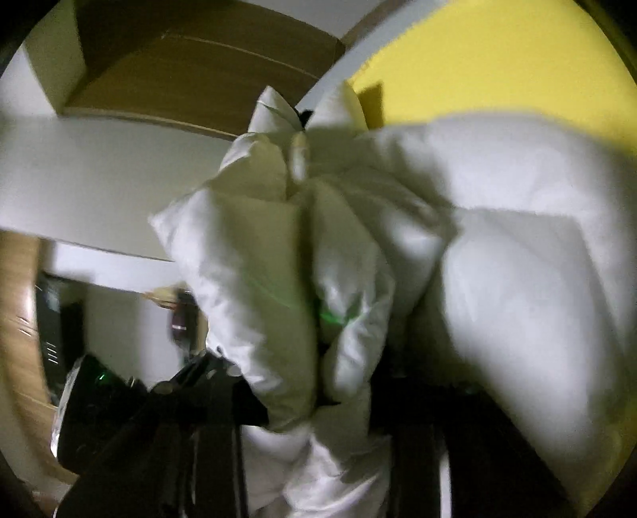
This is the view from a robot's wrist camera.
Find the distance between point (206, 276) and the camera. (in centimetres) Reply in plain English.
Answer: The depth is 8 centimetres.
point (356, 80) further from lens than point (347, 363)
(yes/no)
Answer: yes
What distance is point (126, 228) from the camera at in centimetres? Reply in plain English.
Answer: The depth is 68 centimetres.
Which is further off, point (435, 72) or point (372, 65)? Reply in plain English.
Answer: point (372, 65)
